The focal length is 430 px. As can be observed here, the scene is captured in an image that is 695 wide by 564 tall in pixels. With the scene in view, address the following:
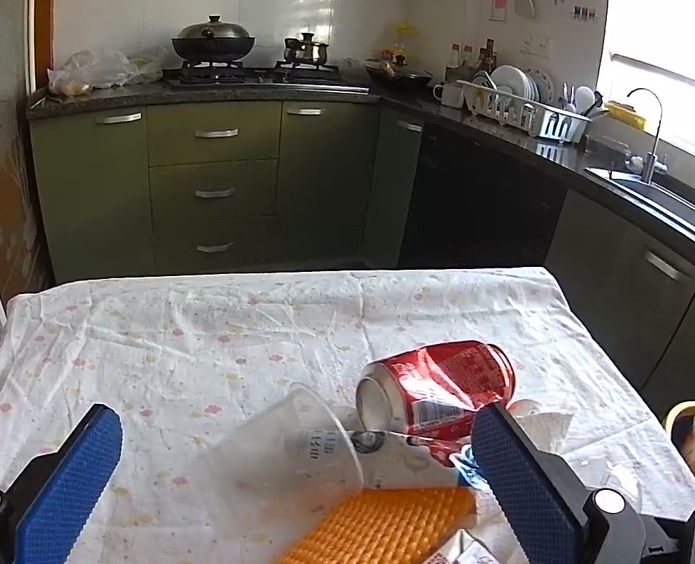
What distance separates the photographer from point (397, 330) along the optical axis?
0.412 m

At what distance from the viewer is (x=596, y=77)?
49.10 inches

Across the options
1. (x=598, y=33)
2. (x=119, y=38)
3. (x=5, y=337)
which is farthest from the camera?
(x=119, y=38)

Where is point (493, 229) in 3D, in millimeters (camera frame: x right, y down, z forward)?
(419, -149, 1180)

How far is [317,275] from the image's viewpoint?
438 millimetres

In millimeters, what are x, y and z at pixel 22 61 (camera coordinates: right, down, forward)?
(-1033, -750, 971)

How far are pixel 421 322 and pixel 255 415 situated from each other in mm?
201

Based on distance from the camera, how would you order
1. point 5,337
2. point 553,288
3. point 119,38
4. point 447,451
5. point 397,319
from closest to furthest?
point 447,451
point 5,337
point 397,319
point 553,288
point 119,38

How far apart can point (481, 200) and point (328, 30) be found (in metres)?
1.206

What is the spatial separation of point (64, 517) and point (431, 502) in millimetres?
199

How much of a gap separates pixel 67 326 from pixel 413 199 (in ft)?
4.309

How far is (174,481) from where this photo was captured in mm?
238

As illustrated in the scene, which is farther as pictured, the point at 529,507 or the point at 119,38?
the point at 119,38

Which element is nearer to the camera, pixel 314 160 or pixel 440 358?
pixel 440 358

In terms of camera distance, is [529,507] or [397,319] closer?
[529,507]

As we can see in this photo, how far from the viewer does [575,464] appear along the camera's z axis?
0.962ft

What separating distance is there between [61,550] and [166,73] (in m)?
1.793

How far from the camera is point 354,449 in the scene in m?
0.246

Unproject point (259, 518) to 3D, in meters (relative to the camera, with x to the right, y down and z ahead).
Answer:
(-0.050, 0.144, 0.229)

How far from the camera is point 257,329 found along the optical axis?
14.70 inches

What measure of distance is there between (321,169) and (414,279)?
4.002ft

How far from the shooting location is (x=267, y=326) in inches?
14.85

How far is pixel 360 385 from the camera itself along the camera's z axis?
0.293 metres
